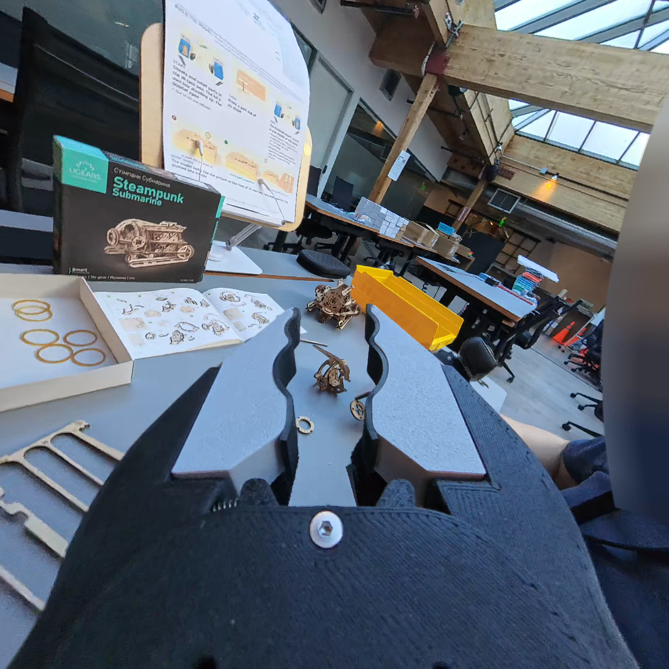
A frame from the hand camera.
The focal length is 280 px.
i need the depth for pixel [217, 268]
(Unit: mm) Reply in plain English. Pixel [217, 268] is at a depth of 613 millimeters.
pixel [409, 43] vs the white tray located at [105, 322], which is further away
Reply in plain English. From the camera's viewpoint, the farther of pixel [409, 43] and the white tray located at [105, 322] is pixel [409, 43].
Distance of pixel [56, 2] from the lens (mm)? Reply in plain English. Pixel [56, 2] appears at a camera distance of 2388 millimeters.
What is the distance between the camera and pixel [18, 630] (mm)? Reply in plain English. The z-distance from the camera to pixel [18, 630] is 152 millimeters.
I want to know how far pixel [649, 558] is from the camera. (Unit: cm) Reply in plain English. Seen from the camera, pixel [649, 558] lies at a depth of 24.8 centimeters.
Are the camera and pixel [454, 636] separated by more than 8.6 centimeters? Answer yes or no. No
